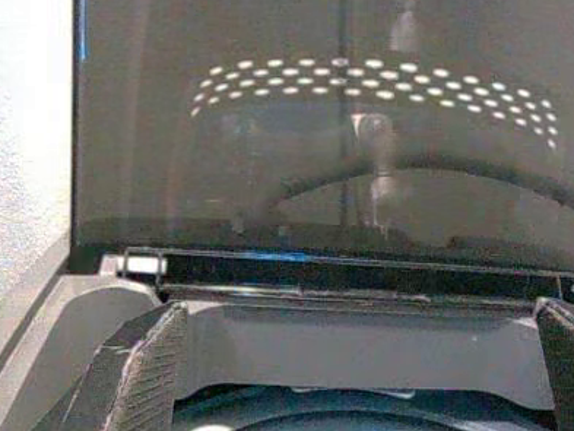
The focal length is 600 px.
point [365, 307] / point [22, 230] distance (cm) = 34.4
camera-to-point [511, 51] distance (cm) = 42.3
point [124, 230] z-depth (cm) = 41.4
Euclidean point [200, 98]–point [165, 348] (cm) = 32.6
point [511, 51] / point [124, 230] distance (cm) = 29.8
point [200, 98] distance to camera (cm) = 40.5
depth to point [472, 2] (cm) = 41.0
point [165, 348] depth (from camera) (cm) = 9.7
